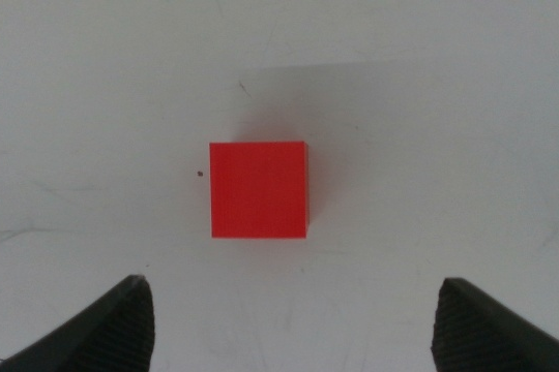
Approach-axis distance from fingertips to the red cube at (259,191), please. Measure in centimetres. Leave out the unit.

12.7

